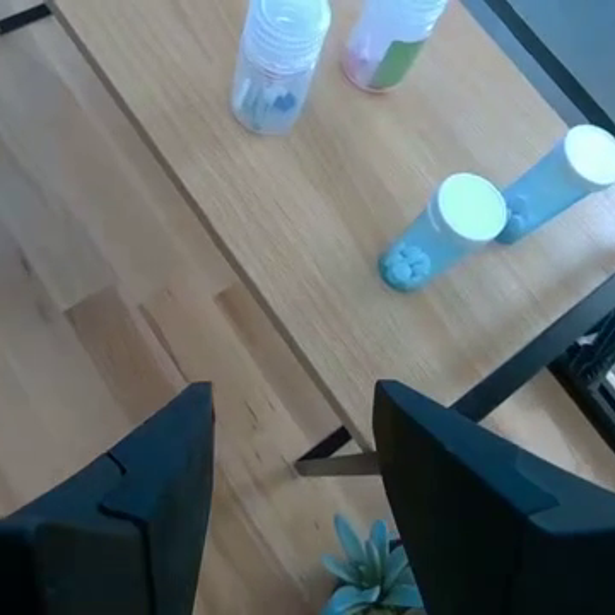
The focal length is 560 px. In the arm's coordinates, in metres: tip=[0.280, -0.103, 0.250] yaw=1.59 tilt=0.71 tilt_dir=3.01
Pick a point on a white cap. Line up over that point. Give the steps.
White cap: at (593, 152)
Spot straight below the gripper: (214, 471)
Offset right in the image ≈ 0.130 m
Offset up in the image ≈ 0.110 m
Image right, in the arm's axes = (cos(yaw), sin(yaw)) = (cos(1.59), sin(1.59)) = (-0.019, 1.000)
Image up, in the arm's axes = (-sin(yaw), cos(yaw)) = (-1.000, -0.019)
Move = offset right × image right + offset up × image up = 0.130 × (-0.019, 1.000) + 0.110 × (-1.000, -0.019) = (-0.112, 0.128) m
Goal = tip + move = (0.280, -0.103) + (-0.112, 0.128) = (0.168, 0.025) m
Length of the move = √((-0.112)² + 0.128²) = 0.170 m
Already lined up (within 0.02 m)? 0.170 ≥ 0.02, so no
